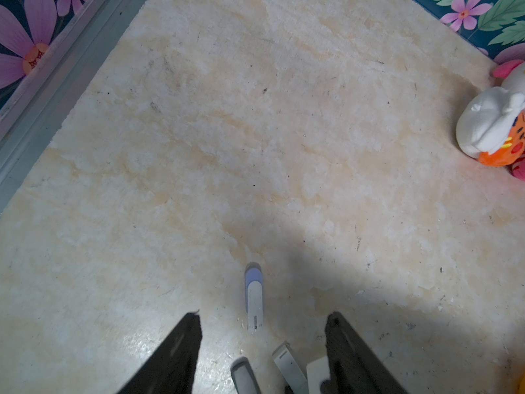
Going by the hand-eye camera, the hand must shift toward the aluminium frame rail seen at (13, 119) up.
Along the gripper's pointing direction, the aluminium frame rail seen at (13, 119) lies ahead of the fingertips by 18.0 cm.
I need to move sideways to line up with the aluminium frame rail seen at (13, 119), and the move is 26.9 cm left.
